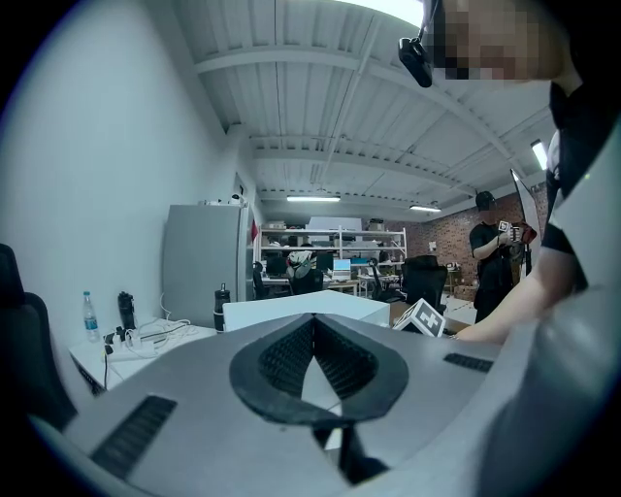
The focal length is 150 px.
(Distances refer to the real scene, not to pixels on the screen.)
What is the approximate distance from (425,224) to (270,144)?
5.403m

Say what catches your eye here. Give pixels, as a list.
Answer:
- microwave (306, 310)

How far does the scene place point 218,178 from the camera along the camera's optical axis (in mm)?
1406

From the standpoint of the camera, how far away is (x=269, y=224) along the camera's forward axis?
3.387 m

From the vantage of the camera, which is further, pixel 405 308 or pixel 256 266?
pixel 256 266

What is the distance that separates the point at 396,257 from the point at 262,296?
3.833 meters

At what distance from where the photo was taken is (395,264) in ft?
12.506

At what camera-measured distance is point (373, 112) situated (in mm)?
1377

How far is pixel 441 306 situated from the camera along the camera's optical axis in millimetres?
1175

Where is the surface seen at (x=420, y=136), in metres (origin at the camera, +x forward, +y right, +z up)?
(1.592, 1.628, 1.596)

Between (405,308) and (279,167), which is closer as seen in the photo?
(405,308)

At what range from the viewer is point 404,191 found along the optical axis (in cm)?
342.7

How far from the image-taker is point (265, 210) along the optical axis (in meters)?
3.911

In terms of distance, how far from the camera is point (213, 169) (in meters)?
1.354

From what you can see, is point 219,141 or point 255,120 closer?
point 219,141

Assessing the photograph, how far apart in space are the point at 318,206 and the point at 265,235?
1.669 metres

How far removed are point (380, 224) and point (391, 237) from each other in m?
0.728

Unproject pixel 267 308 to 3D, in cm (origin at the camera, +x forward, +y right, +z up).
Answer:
(41.1, -13.2, -19.6)
